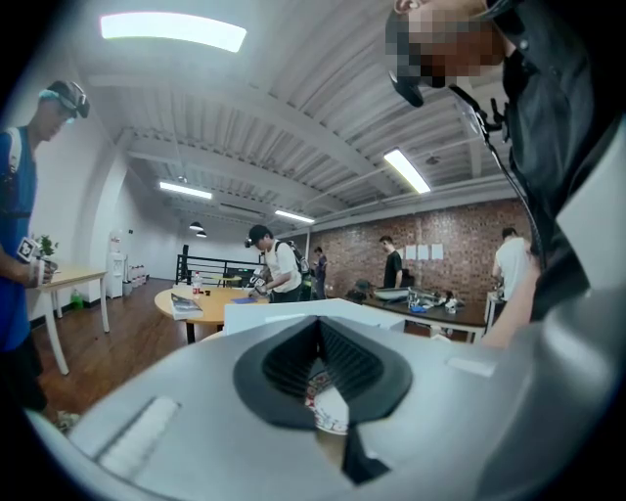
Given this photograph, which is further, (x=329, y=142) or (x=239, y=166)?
(x=239, y=166)

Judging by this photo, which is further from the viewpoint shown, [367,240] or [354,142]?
[367,240]

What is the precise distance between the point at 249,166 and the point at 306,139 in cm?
150.0

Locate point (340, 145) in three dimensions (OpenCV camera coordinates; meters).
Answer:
(0.368, -1.426, 1.882)

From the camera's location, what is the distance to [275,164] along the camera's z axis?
2637 mm

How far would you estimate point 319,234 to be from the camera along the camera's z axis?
5.307m

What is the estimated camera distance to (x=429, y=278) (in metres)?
2.446

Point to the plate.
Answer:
(328, 405)

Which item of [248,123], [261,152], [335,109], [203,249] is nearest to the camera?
[335,109]

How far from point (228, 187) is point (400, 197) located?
4192 mm

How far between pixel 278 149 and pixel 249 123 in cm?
64.8

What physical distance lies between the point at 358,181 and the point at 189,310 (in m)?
3.425

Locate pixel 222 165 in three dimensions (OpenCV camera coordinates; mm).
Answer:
(-1702, -1446, 2277)

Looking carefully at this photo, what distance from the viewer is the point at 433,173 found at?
2.266m

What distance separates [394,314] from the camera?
3.971 ft

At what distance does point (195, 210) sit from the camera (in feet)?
13.498

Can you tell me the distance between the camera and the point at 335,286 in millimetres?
4365

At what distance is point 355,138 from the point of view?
1865mm
